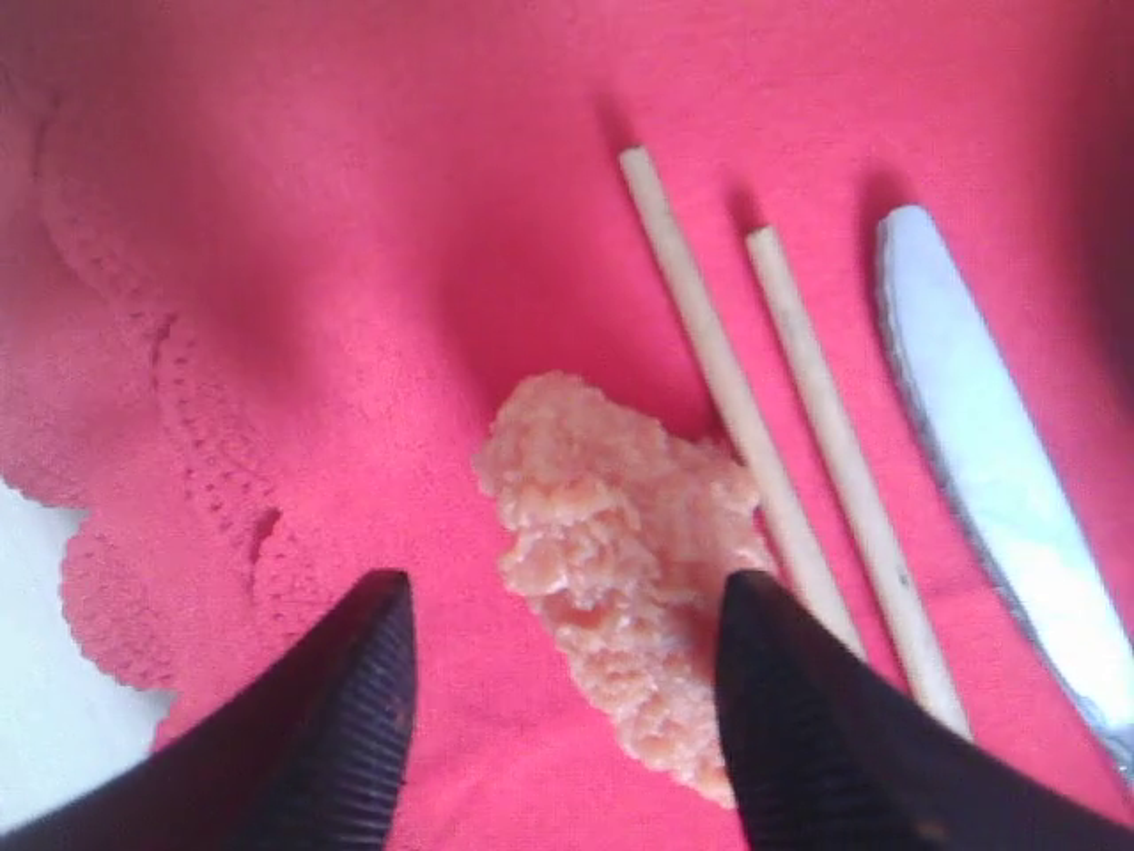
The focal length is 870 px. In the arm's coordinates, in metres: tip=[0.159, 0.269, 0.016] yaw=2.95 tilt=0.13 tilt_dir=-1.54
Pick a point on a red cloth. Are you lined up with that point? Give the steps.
Red cloth: at (305, 226)
Where the gripper would land: (561, 604)
Gap right in the image ≈ -0.041 m
Gap up in the image ≈ 0.051 m
Image right, in the arm's axes = (cos(yaw), sin(yaw)) = (cos(2.95), sin(2.95)) = (-0.982, 0.190)
Image up, in the arm's axes = (-sin(yaw), cos(yaw)) = (-0.190, -0.982)
Move = gap right * image right + gap up * image up = -0.041 * (-0.982, 0.190) + 0.051 * (-0.190, -0.982) = (0.031, -0.058) m
New position = tip + move = (0.159, 0.269) + (0.031, -0.058) = (0.190, 0.211) m
Length of the move = sqrt(0.031^2 + (-0.058)^2) = 0.066 m
Lined up (within 0.02 m)? 0.066 >= 0.02, so no
